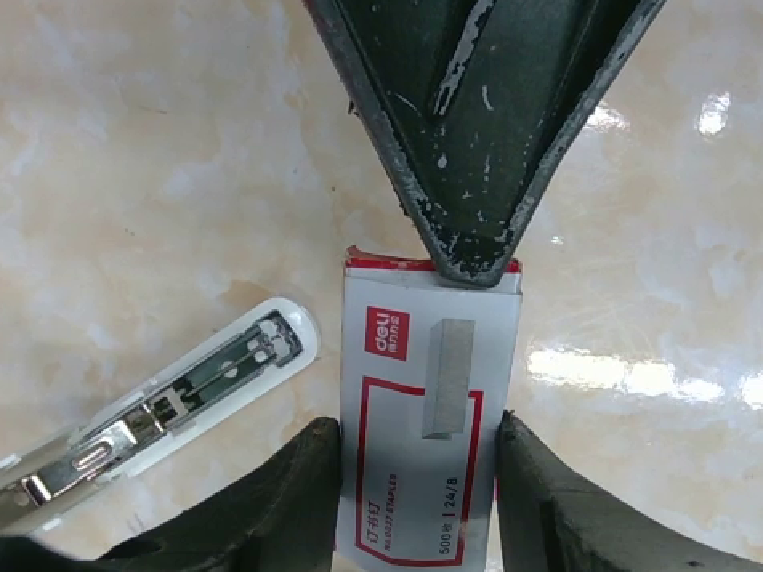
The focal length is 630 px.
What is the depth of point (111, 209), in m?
0.249
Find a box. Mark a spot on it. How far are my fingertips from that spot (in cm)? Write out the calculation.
Where the fingertips would meet: pixel (416, 432), depth ≈ 14.9 cm
Box: pixel (427, 342), depth ≈ 12.5 cm
Ahead = object depth - fingertip depth = 12.5 - 14.9 = -2.4 cm
Right of the fingertips ≈ 0.2 cm
Down from the fingertips ≈ -2.1 cm
Distance = sqrt(ahead^2 + right^2 + down^2) = sqrt((-2.4)^2 + 0.2^2 + (-2.1)^2) = 3.2 cm
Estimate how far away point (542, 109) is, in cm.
9.6
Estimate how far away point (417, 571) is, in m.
0.142
